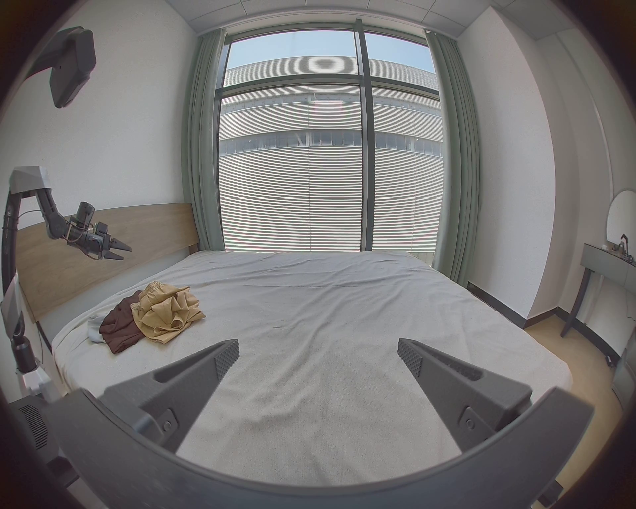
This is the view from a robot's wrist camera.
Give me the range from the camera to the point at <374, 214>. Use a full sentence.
From the viewpoint of this photo, the point at <374, 214> is 143 centimetres away.
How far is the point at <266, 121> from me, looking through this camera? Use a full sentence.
From the look of it, the point at <266, 121> is 133 centimetres from the camera.
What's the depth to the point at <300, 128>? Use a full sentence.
The distance from the camera to the point at <300, 128> is 136 centimetres.
